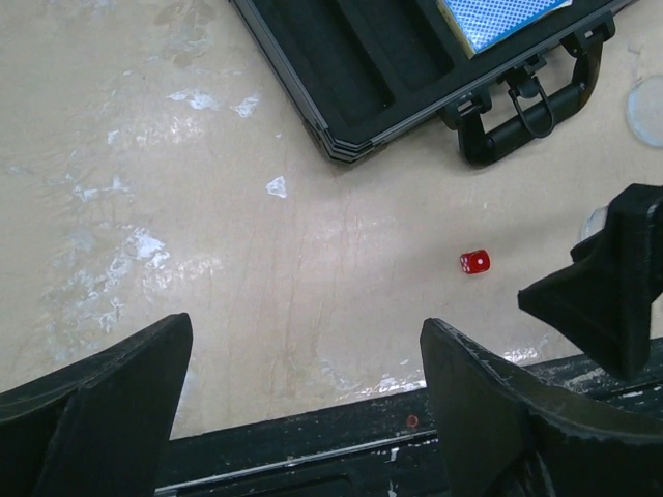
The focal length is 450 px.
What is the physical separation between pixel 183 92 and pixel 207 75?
0.02 meters

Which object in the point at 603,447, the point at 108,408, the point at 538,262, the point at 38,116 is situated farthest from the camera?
the point at 538,262

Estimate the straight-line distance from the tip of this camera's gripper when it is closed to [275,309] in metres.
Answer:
0.21

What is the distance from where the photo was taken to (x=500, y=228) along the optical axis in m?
0.38

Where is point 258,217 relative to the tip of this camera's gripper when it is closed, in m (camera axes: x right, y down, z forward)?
(-0.049, -0.049, 0.207)

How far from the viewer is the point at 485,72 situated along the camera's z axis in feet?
1.07

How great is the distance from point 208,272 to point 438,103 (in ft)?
0.70

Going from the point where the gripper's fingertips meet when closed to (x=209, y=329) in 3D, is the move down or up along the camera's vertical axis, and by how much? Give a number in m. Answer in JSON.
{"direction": "down", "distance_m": 0.038}

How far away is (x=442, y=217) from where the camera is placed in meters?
0.37

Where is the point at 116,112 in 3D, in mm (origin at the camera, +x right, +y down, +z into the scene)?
(-168, -106, 346)

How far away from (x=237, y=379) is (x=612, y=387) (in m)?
0.32

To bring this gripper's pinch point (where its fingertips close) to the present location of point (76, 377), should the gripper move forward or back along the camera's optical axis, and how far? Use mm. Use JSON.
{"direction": "back", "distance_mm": 59}

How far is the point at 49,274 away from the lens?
33.4 centimetres

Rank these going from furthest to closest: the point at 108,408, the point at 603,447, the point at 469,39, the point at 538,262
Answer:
the point at 538,262, the point at 469,39, the point at 108,408, the point at 603,447

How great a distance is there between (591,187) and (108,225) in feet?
1.32

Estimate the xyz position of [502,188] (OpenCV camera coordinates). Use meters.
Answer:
(0.146, -0.051, 0.380)

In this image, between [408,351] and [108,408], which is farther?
[408,351]

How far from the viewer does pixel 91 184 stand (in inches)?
13.44

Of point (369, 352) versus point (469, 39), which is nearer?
point (469, 39)

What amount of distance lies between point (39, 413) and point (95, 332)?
30.1 centimetres

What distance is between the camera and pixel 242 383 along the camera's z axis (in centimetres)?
34.7

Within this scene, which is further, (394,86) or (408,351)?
(408,351)

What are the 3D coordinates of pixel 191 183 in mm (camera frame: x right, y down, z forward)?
(-110, -51, 350)

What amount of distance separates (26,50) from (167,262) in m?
0.20

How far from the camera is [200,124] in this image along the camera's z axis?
354mm

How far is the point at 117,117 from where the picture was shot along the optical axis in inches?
13.63

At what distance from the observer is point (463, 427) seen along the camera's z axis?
10.3 centimetres
